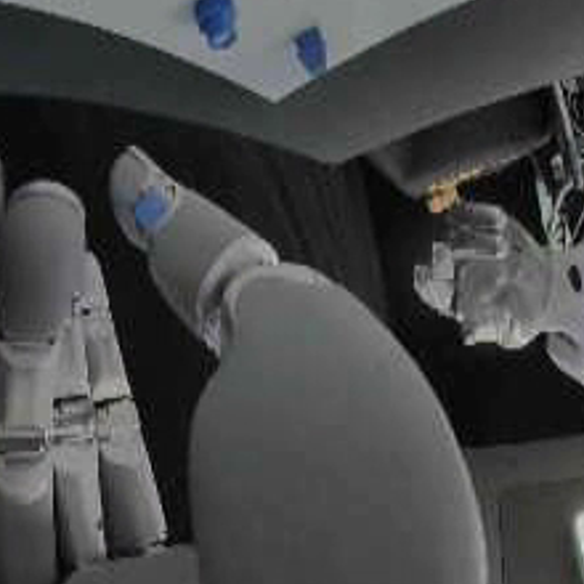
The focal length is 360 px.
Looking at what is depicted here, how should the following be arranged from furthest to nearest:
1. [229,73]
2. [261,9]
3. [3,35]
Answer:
[229,73], [261,9], [3,35]

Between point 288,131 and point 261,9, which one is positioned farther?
point 288,131

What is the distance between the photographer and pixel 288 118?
41.1 centimetres

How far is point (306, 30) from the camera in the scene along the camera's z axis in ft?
0.76

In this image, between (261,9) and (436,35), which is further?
(436,35)

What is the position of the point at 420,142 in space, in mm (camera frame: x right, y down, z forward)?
(507, -451, 1340)

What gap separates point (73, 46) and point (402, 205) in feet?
8.89

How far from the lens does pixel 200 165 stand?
1.00 meters

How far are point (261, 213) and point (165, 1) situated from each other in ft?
3.68

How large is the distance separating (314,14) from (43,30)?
0.16m

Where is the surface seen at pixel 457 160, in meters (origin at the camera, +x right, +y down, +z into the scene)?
(0.640, -0.392, 1.308)

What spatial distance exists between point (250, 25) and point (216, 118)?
0.14m

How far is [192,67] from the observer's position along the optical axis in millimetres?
236

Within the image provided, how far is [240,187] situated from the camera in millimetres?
1172

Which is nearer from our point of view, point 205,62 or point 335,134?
point 205,62

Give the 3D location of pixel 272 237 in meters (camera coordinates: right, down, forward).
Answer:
(-0.068, -0.157, 1.301)

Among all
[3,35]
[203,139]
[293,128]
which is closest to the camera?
[3,35]

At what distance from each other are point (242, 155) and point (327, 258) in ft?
2.23

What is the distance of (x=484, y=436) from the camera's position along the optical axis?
2.66 m

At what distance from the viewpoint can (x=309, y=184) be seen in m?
1.72

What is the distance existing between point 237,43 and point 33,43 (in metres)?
0.13

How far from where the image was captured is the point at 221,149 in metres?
1.11

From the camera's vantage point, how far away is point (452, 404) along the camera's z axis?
273.5cm
